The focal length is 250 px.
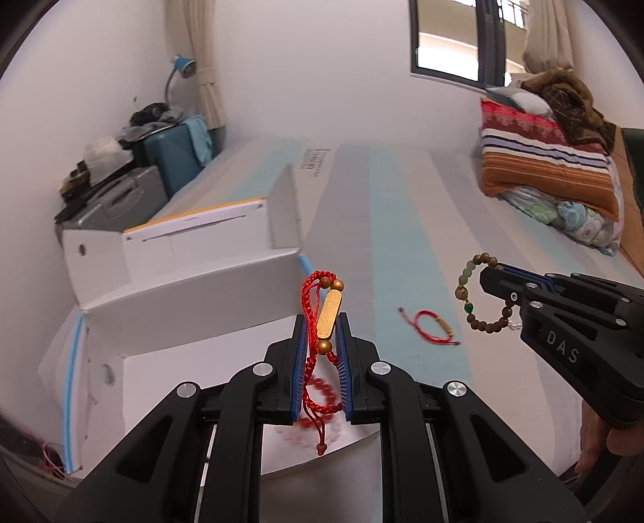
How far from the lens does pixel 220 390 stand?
69mm

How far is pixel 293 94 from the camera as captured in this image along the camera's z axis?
3.337 feet

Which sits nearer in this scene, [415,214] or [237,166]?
[415,214]

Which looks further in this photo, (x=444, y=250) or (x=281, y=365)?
(x=444, y=250)

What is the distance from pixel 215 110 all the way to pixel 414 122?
39.28 inches

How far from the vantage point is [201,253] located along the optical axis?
481 millimetres

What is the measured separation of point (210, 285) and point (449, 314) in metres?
0.37

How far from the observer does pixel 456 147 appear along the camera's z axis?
3.468ft

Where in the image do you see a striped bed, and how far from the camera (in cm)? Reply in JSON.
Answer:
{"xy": [402, 209], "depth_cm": 68.4}

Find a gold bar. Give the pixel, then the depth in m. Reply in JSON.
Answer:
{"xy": [328, 318], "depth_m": 0.124}

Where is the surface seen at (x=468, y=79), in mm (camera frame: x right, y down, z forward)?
(779, -973, 848)

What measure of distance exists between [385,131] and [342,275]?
0.97 m

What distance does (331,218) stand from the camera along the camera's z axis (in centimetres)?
64.3

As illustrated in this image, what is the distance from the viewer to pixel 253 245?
0.52 m

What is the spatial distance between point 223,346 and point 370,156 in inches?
38.68

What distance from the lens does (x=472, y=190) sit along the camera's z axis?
0.82 meters

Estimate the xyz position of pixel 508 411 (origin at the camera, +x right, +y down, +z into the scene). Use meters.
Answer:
(0.271, 0.213, 0.231)

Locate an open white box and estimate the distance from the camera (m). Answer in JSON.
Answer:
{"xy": [193, 289], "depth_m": 0.286}

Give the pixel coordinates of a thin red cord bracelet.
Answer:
(428,332)

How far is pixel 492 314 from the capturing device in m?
0.37

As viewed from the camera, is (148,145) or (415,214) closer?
(415,214)
